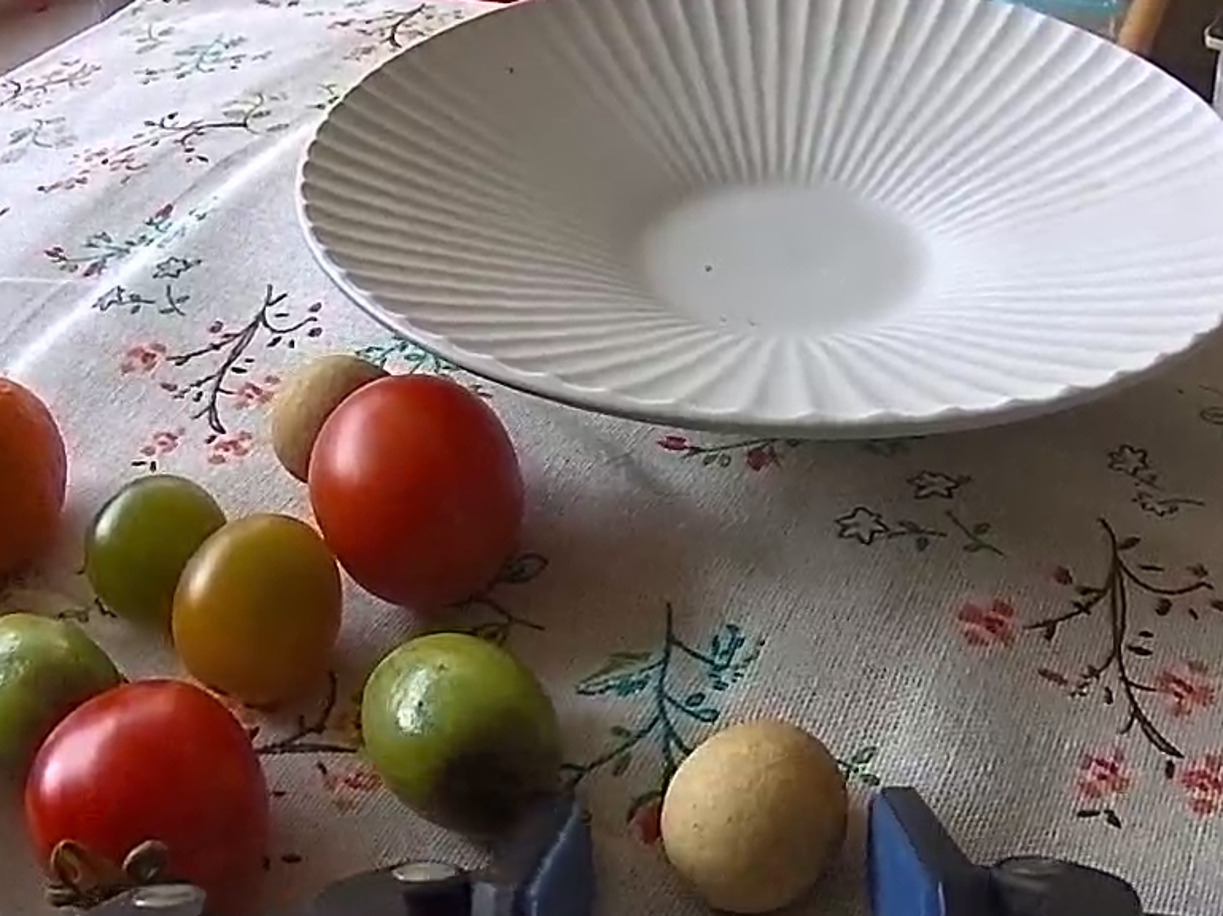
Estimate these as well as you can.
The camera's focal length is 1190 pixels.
Imagine the robot picked up the tan round fruit located at (753, 818) and placed it at the empty white plate located at (498, 213). Would it have moved the object closer to the camera or farther from the camera? Farther
Is the tan round fruit located at (753, 818) narrow enough for the jaws at an opening of 1 cm? No
The tan round fruit located at (753, 818) doesn't move. Which way, right or left, does the empty white plate located at (498, 213) need to travel in the image to reach it? Right
To place the empty white plate located at (498, 213) at the tan round fruit located at (753, 818), would a person move it down or up in the picture? Down
